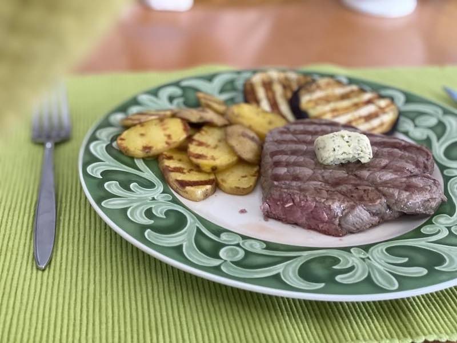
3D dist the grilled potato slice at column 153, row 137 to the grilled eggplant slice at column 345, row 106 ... 17.2 cm
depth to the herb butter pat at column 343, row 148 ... 52.1 cm
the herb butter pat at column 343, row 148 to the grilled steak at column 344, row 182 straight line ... 2.4 cm
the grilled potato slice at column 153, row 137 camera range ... 56.1 cm
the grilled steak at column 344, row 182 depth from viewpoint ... 51.3 cm
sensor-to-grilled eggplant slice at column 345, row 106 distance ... 64.2 cm
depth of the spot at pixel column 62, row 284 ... 47.3 cm
